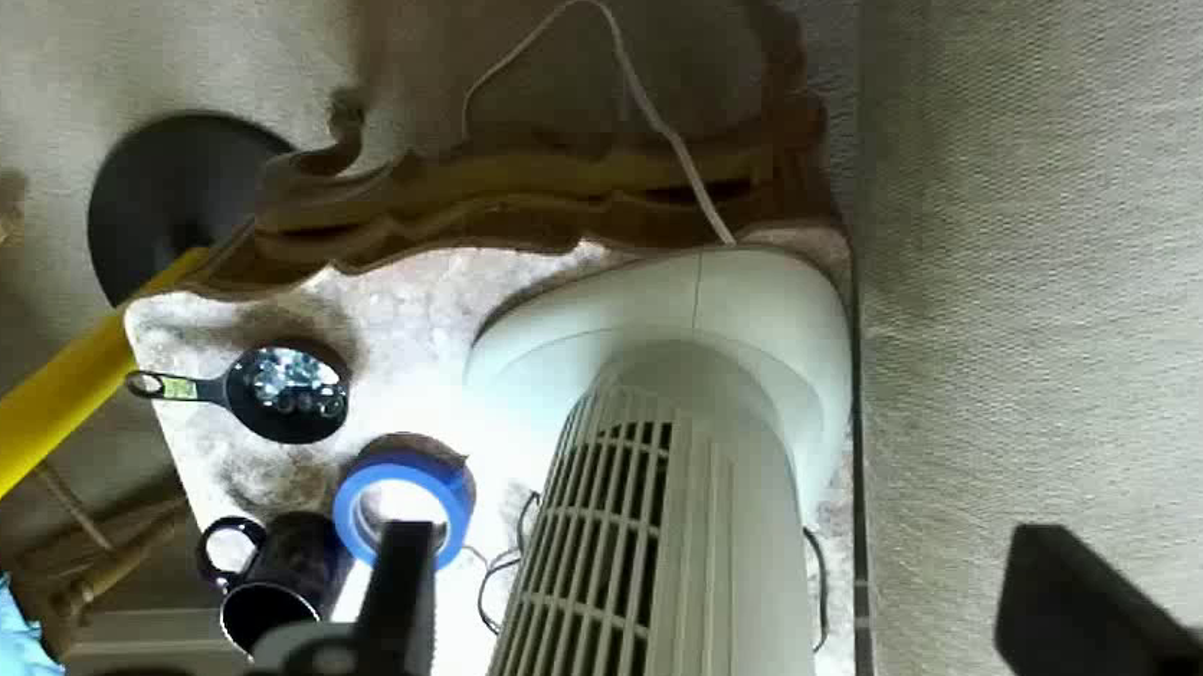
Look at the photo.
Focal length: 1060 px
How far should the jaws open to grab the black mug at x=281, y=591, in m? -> Just about 0.101 meters.
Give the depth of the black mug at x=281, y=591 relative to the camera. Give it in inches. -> It's 33.9 inches away.
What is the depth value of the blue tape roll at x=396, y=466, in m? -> Approximately 0.802 meters.
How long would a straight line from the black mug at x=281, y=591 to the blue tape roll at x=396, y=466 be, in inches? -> 6.1 inches or so.
